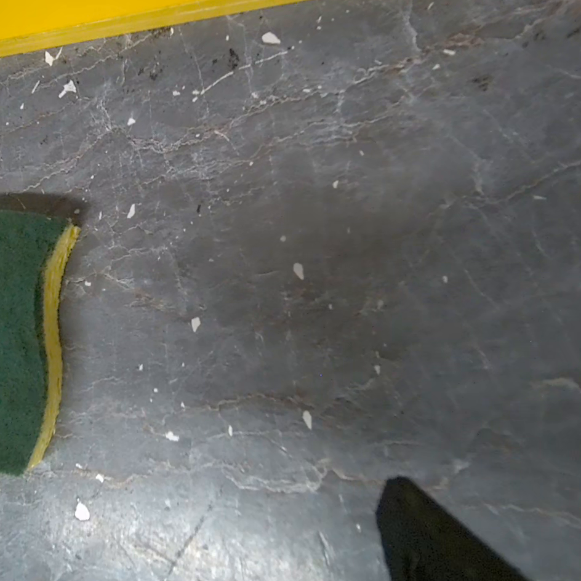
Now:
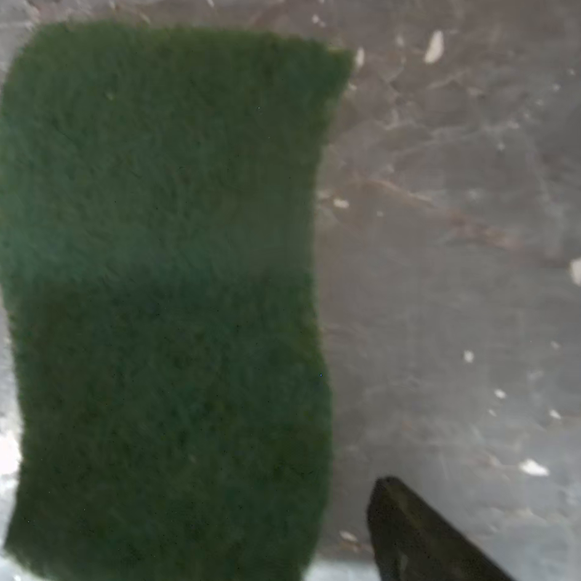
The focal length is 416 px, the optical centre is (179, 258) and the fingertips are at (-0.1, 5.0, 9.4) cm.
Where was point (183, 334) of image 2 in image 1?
out of view
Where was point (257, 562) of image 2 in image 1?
[0, 445]
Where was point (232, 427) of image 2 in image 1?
out of view
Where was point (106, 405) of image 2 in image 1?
out of view
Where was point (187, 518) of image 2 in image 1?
out of view
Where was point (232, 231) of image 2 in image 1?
[2, 290]
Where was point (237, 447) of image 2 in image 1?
out of view
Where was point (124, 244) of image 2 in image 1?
out of view
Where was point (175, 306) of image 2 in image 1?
out of view
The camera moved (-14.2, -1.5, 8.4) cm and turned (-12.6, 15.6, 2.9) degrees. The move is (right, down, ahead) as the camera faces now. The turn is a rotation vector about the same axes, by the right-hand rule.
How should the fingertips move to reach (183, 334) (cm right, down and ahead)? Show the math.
Same point in image 1: out of view, so can't triangulate
Estimated depth ~ 8.2 cm
Right of the camera = (x - centre x) * depth / focal length = (183 - 179) * 8.2 / 416 = 0.1 cm
Down from the camera = (y - centre y) * depth / focal length = (334 - 258) * 8.2 / 416 = 1.5 cm
From the fingertips = (right, down, depth) - fingertips = (0.1, 1.5, 8.2) - (-0.1, 5.0, 9.4) = (0.2, -3.5, -1.2) cm
Is that point where the fingertips would close? no
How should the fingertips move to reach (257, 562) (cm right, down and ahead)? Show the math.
Same point in image 1: (0, 445)
Lens distortion: small
Corrected for the turn = (0, 445) rotated by (12.6, -15.6, -2.9) degrees = (-125, 376)
Parallax in x = -125 - 257 = -382 px
Pixels from centre = -125 - 179 = -304 px
Depth = (focal length * move right - pixels from centre * move ahead) / parallax = (416 * (-14.2) - (-304) * 8.4) / (-382) = (-5907.2 - (-2553.6)) / (-382) = -3353.6 / (-382) = 8.8 cm
Right of the camera ~ 1.7 cm
Down from the camera ~ 6.0 cm
From the fingertips = (right, down, depth) - fingertips = (1.7, 6.0, 8.8) - (-0.1, 5.0, 9.4) = (1.8, 1.0, -0.6) cm
Is that point where the fingertips would close? yes
